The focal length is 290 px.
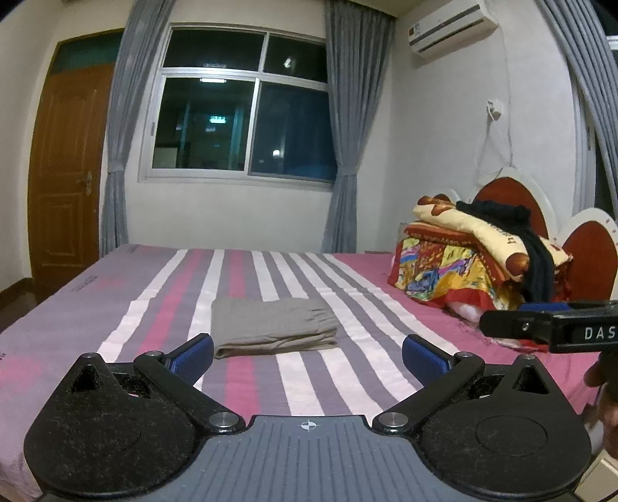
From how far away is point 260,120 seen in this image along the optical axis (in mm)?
2088

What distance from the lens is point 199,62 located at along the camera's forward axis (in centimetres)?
175.7

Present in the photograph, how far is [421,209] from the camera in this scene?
1227 millimetres

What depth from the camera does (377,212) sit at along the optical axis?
250.4 centimetres

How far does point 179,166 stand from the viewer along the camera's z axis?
1.951m

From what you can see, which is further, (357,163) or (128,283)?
(357,163)

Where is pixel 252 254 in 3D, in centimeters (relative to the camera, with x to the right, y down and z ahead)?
(-31.3, -8.8, 154.9)

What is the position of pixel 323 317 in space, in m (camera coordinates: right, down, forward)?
(0.038, 0.138, 0.843)

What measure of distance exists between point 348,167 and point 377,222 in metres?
0.570

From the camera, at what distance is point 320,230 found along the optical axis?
7.872ft

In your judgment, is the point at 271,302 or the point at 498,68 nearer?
the point at 271,302

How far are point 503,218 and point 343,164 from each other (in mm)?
1580

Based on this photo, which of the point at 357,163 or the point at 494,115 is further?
the point at 357,163

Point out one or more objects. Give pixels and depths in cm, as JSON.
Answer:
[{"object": "red heart-shaped headboard", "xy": [506, 193], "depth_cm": 121.3}, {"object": "black garment", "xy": [514, 232], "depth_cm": 87.0}, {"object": "wide bed", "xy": [116, 294], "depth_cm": 80.4}]

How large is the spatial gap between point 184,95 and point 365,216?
72.19 inches

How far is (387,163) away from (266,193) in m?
1.112

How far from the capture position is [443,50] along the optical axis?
59.75 inches

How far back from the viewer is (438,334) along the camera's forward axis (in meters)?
0.804
